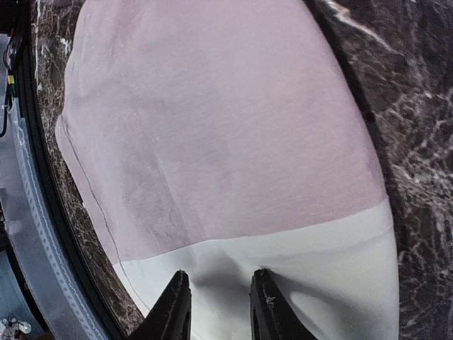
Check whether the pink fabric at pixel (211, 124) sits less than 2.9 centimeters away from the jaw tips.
no
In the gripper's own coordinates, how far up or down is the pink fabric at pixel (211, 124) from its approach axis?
6.3 centimeters up
